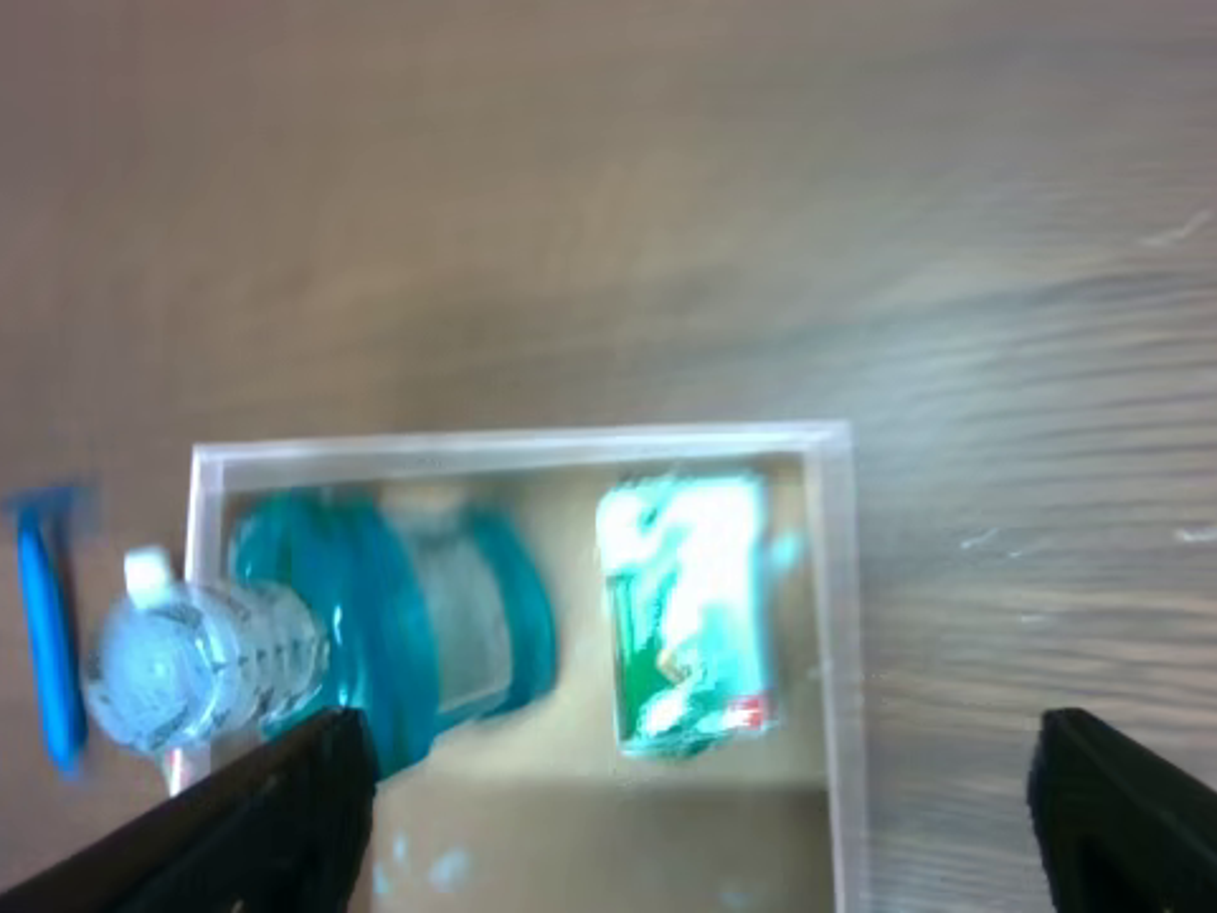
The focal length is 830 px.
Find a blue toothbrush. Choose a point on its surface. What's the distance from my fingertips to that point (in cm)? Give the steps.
Where the fingertips would meet: pixel (688, 755), depth ≈ 9.5 cm
Blue toothbrush: pixel (41, 508), depth ≈ 36.4 cm
Ahead = object depth − fingertip depth = 36.4 − 9.5 = 26.9 cm
Right of the fingertips ≈ -28.9 cm
Down from the fingertips ≈ -1.0 cm
Total distance = √(ahead² + right² + down²) = √(26.9² + (-28.9)² + (-1.0)²) = 39.5 cm
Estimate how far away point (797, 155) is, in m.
0.323
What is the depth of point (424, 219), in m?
0.348
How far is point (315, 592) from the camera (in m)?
0.187
